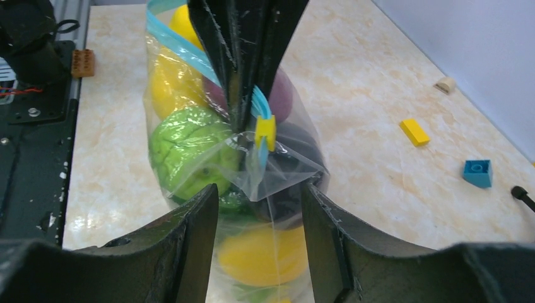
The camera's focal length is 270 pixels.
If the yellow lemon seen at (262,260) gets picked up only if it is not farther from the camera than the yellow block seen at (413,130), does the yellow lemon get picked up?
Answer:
yes
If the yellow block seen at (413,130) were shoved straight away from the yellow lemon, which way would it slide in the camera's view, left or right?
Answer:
right
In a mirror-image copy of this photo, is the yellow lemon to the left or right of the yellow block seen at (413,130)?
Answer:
right
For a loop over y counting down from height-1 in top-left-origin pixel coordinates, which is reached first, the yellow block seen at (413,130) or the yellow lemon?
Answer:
the yellow lemon
